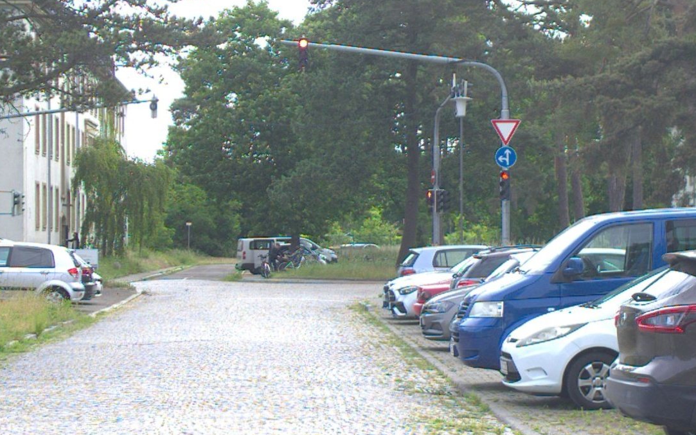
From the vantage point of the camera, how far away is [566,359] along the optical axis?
69.8 feet

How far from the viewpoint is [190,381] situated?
23941mm

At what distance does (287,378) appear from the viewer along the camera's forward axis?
81.5 ft

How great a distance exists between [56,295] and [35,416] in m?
24.6

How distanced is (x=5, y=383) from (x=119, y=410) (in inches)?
185

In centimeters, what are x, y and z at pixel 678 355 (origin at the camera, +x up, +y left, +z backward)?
(-93, -225, -1499)

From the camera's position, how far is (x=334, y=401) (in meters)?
21.5

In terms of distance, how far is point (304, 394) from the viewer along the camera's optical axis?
22.3m

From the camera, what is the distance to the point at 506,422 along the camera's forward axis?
66.3 ft

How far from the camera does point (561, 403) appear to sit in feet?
73.1

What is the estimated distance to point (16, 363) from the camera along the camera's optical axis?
28.6 m

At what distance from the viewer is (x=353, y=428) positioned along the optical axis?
18288 mm

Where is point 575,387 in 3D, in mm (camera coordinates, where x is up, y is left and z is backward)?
(-1623, -2193, -21285)

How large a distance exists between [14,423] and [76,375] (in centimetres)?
633

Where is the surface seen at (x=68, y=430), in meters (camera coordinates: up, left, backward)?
(-1.72, 2.27, -17.83)

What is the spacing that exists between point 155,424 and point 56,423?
915 millimetres

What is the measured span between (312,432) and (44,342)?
15.8 meters

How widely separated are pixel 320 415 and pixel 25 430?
3158 millimetres
